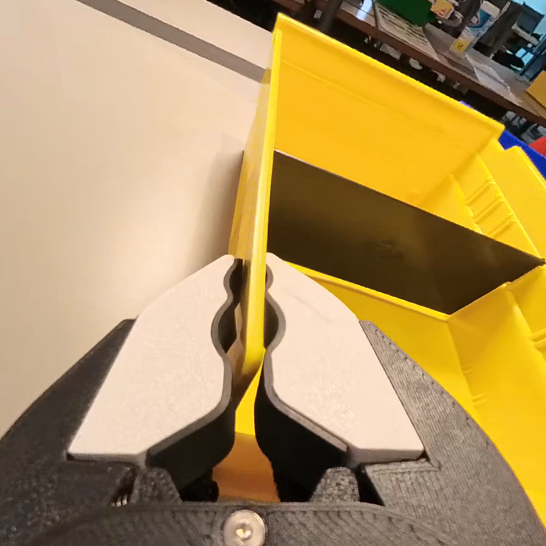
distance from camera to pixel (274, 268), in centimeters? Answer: 11.7
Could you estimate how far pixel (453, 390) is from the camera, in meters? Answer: 0.248
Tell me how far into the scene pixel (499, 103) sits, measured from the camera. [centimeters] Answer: 172.5
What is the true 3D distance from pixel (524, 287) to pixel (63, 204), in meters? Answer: 0.300
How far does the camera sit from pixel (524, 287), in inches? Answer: 9.9
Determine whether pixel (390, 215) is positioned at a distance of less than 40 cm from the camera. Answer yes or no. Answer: Yes
